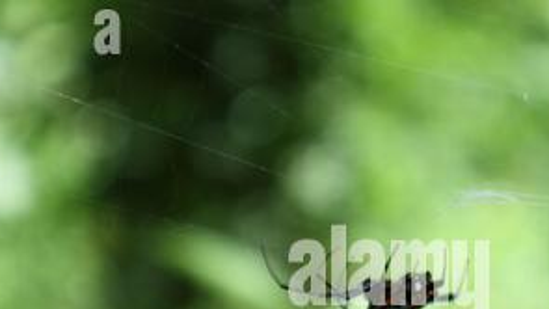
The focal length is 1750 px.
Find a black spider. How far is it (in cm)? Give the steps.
Pixel: (384, 296)
Edges: (276, 282), (455, 298)
Size in pixels = √((455 − 276)² + (298 − 282)²) = 180 px
Real size ≈ 1.6 cm
Distance = focal length × real size / size in pixels = 1750 × 1.6 / 180 = 15.6 cm
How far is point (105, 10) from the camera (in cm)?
19.2
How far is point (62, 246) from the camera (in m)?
0.20
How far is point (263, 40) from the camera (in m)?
0.20
